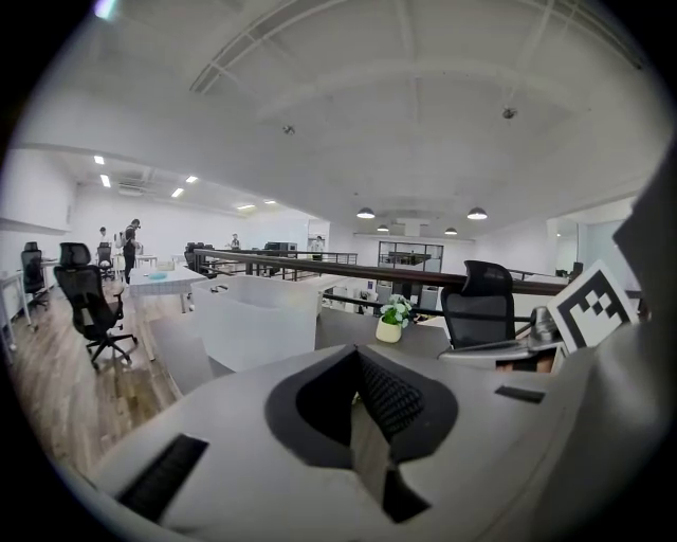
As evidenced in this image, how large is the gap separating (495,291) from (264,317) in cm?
91.2

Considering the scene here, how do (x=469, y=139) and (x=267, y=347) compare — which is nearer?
(x=267, y=347)

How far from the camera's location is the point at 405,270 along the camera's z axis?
2.924ft

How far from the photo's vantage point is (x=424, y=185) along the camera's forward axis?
3863 mm

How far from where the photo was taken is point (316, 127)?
7.653 feet

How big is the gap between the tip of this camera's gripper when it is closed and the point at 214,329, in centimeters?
44.3

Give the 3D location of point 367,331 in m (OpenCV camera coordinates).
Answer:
(0.081, 0.292, 0.675)

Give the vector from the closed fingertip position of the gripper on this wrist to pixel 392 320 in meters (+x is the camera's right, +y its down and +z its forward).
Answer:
(0.161, 0.157, 0.479)

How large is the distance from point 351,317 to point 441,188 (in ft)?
15.102

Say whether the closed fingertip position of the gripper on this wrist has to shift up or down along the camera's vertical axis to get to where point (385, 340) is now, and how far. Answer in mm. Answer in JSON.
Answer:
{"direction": "down", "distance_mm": 241}

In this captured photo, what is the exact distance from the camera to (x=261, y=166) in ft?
8.042

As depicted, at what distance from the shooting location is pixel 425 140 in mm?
2385

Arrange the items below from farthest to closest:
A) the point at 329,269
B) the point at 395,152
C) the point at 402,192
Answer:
the point at 402,192 → the point at 395,152 → the point at 329,269

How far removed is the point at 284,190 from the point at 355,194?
2425mm

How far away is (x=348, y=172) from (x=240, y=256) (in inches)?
134.82

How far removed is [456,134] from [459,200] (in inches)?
100.46

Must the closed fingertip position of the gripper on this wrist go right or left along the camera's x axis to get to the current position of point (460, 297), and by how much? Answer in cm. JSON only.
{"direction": "right", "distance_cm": 47.1}

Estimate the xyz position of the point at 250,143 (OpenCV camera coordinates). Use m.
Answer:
(-1.684, -2.087, 2.040)

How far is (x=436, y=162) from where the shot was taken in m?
2.903

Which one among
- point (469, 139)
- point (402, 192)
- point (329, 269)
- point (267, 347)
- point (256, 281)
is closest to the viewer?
point (267, 347)

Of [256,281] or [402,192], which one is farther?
[402,192]

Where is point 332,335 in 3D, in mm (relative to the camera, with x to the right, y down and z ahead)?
(-69, 283, 620)

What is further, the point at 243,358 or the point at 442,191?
the point at 442,191

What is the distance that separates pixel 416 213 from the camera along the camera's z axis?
5.579m

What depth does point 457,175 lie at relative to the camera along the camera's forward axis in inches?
121.81

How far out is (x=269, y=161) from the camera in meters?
2.504

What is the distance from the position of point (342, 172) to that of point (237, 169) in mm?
2470
